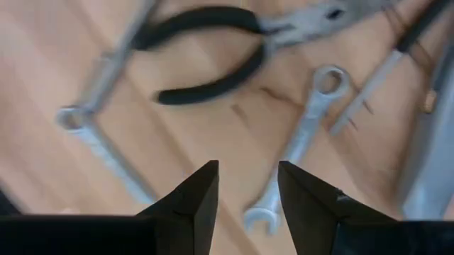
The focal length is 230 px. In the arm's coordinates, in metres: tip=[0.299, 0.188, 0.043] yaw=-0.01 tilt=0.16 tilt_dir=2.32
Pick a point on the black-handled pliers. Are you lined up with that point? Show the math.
Black-handled pliers: pixel (213, 17)
Spot straight below the gripper: (252, 138)
Gap right in the image ≈ -0.025 m
Gap up in the image ≈ 0.076 m
Image right, in the arm's axes = (cos(yaw), sin(yaw)) = (cos(-0.01), sin(-0.01)) = (1.000, -0.010)
Image up, in the arm's axes = (-sin(yaw), cos(yaw)) = (0.010, 1.000)
Move = gap right × image right + gap up × image up = -0.025 × (1.000, -0.010) + 0.076 × (0.010, 1.000) = (-0.024, 0.076) m
Target = tip + move = (0.299, 0.188) + (-0.024, 0.076) = (0.275, 0.264) m
Distance to move = √((-0.024)² + 0.076²) = 0.080 m
Lined up (within 0.02 m)? 0.080 ≥ 0.02, so no
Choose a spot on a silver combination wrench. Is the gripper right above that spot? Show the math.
Silver combination wrench: pixel (301, 134)
Spot straight below the gripper: (252, 138)
Gap right in the image ≈ 0.033 m
Gap up in the image ≈ 0.003 m
Image right, in the arm's axes = (cos(yaw), sin(yaw)) = (cos(-0.01), sin(-0.01)) = (1.000, -0.010)
Image up, in the arm's axes = (-sin(yaw), cos(yaw)) = (0.010, 1.000)
Move = gap right × image right + gap up × image up = 0.033 × (1.000, -0.010) + 0.003 × (0.010, 1.000) = (0.033, 0.003) m
Target = tip + move = (0.299, 0.188) + (0.033, 0.003) = (0.332, 0.191) m
Distance to move = √(0.033² + 0.003²) = 0.033 m
Lined up (within 0.02 m)? 0.033 ≥ 0.02, so no
